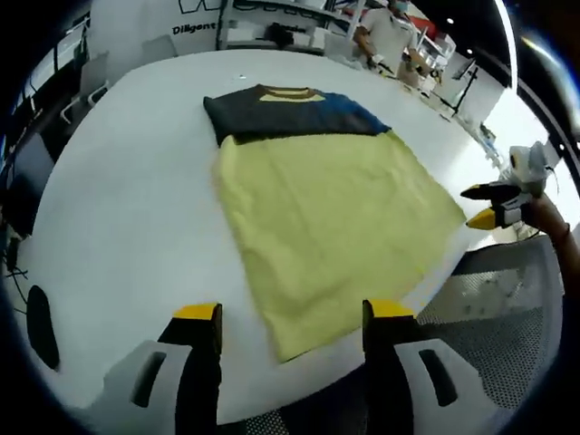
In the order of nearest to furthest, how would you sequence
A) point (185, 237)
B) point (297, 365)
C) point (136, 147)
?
point (297, 365)
point (185, 237)
point (136, 147)

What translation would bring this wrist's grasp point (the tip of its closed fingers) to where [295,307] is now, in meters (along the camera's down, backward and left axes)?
(0.019, -0.012, -0.004)

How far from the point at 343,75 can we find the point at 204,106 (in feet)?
2.035

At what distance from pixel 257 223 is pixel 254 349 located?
0.106 m

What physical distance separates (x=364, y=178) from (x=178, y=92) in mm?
413

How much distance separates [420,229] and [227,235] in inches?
8.98

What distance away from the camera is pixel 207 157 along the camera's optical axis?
0.202 meters

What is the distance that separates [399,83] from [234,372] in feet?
5.705

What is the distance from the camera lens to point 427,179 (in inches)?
11.19

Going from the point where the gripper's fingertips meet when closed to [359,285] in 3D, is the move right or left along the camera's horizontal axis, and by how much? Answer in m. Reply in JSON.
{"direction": "right", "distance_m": 0.060}

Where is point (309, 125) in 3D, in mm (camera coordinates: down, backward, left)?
(-143, -275, -23)

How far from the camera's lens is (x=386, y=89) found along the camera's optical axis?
2.278 feet

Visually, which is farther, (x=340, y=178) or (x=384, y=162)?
(x=384, y=162)

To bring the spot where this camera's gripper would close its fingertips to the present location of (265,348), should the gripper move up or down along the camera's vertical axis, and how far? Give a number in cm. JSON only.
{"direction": "down", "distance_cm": 4.5}

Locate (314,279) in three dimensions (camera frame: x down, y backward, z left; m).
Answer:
(0.051, -0.152, -0.017)

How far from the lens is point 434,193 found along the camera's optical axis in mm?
267

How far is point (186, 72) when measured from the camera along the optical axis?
0.391 m

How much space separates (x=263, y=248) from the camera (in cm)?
15.7

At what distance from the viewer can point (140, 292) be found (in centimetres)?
11.0

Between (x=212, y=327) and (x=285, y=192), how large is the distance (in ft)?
0.481

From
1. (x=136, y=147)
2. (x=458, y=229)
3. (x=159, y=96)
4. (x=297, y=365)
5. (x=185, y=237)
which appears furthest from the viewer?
(x=159, y=96)

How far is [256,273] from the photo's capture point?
145mm

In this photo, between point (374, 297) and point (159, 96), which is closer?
point (374, 297)

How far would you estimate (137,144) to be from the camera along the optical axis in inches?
7.64

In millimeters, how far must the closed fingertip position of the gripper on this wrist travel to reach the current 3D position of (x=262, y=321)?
34

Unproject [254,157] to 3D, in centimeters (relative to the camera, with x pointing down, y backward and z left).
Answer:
(-7.0, -21.4, 4.7)

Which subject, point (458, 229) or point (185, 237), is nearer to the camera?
point (185, 237)
